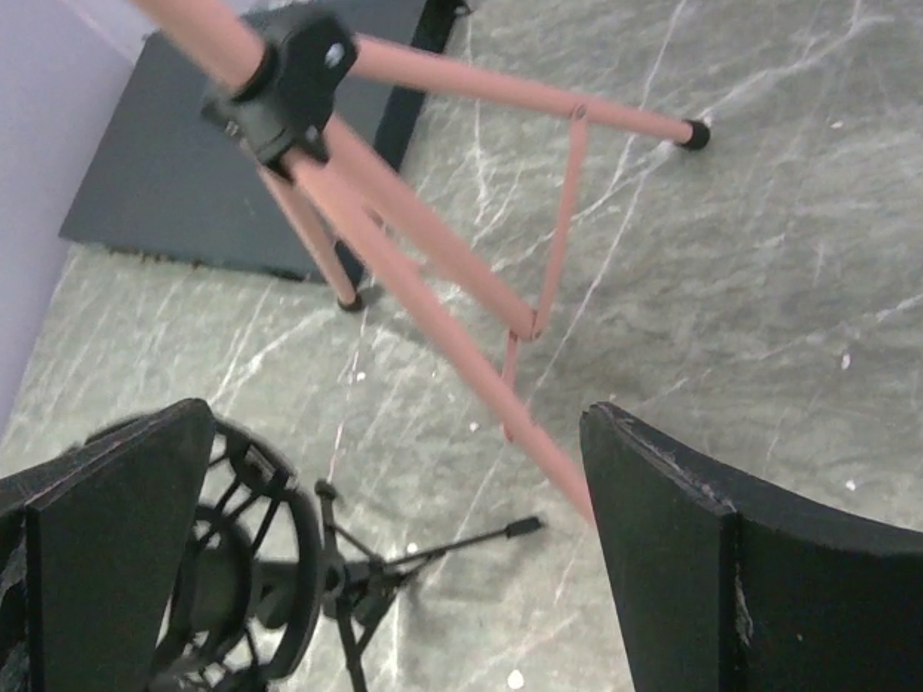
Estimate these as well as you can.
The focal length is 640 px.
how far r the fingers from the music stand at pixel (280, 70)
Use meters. 0.127 m
